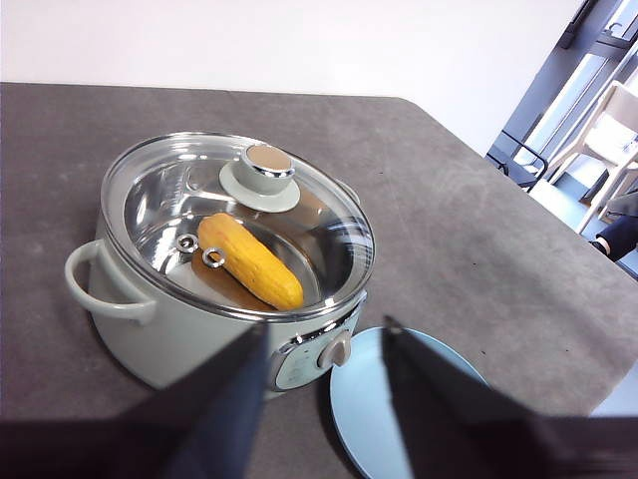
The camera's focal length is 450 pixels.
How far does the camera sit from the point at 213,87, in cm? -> It's 86 cm away.
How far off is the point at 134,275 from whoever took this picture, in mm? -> 319 mm or so.
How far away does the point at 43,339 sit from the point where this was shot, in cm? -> Its depth is about 40 cm.
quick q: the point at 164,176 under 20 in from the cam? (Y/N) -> Y
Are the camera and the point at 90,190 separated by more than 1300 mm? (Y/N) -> N
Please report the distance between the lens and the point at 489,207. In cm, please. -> Looks like 89 cm.
